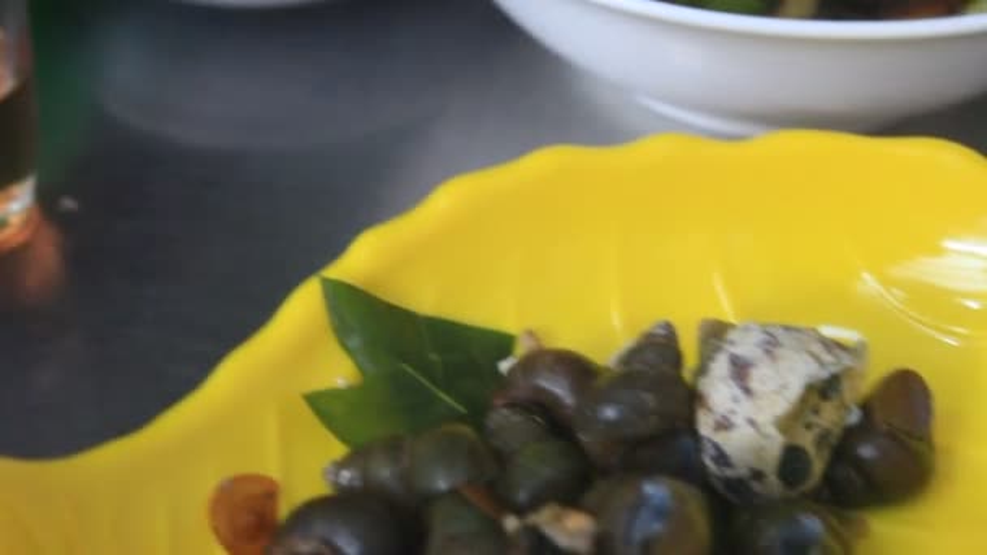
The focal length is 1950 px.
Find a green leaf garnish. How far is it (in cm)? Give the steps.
Pixel: (405, 369)
Endpoints: (307, 393), (502, 377)
Apparent span = √((502 - 307)² + (393 - 377)²) = 196 px
Actual span ≈ 4.8 cm
Depth = focal length · actual span / apparent span = 1950 · 4.8 / 196 = 47.8 cm
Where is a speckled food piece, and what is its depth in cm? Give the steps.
Pixel: (773, 408)
Endpoints: (729, 497), (814, 330)
Apparent span = √((814 - 729)² + (497 - 330)²) = 187 px
Actual span ≈ 4.2 cm
Depth = focal length · actual span / apparent span = 1950 · 4.2 / 187 = 43.8 cm
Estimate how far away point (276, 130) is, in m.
0.61
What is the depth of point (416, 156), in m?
0.60
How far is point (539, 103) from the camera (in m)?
0.62
